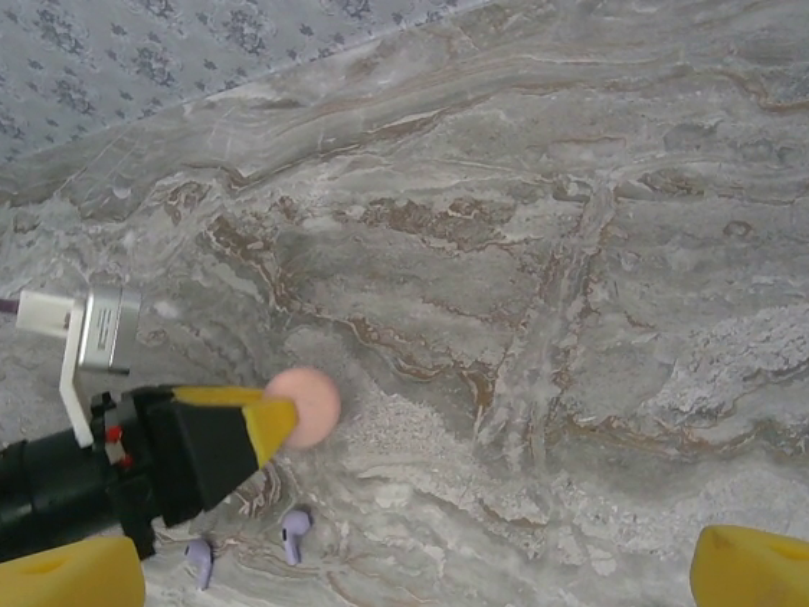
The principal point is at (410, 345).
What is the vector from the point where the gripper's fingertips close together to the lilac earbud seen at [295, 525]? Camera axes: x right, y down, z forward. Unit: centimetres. (-7.3, 7.8, 25.9)
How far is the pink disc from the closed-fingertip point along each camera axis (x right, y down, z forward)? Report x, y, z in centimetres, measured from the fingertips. (-6.2, -1.0, 24.6)
